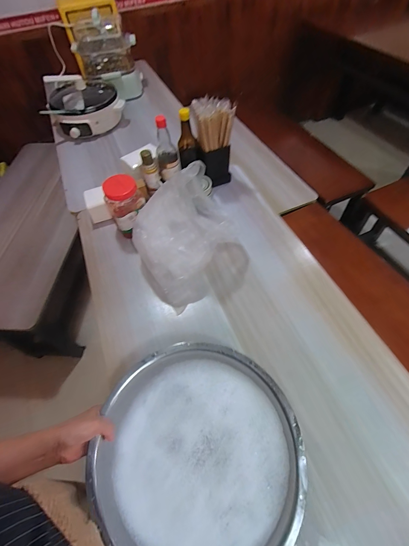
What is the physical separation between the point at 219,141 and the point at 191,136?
0.088 metres

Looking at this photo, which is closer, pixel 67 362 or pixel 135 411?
pixel 135 411

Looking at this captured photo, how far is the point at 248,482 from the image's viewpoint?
1.414 ft

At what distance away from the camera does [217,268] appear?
746mm

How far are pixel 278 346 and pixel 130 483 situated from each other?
42.4 centimetres

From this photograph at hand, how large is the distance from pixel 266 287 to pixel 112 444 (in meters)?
0.499

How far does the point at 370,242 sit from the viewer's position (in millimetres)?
1712

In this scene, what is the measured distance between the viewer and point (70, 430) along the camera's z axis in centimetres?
41.7

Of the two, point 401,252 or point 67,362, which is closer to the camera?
point 67,362

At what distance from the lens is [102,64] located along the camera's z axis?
1548 mm

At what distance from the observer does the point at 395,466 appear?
0.518m

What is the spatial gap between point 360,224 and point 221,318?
113.3 centimetres

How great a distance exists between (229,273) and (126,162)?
606mm

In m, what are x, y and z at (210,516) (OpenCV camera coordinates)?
(0.009, 0.375, 0.414)

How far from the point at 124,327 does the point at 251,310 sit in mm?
330

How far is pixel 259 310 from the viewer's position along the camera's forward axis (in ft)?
2.344

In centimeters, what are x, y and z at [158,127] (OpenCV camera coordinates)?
(-13.5, -42.6, 78.4)

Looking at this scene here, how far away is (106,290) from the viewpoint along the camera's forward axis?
0.755 metres

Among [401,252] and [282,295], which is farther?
[401,252]

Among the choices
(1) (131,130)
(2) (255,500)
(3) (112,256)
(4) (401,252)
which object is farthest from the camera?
(4) (401,252)

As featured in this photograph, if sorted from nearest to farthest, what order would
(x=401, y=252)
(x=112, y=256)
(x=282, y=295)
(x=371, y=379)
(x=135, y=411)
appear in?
1. (x=135, y=411)
2. (x=371, y=379)
3. (x=282, y=295)
4. (x=112, y=256)
5. (x=401, y=252)

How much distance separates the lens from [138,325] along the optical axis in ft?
2.198

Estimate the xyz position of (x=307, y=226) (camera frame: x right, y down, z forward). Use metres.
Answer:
(0.468, -0.210, 1.217)
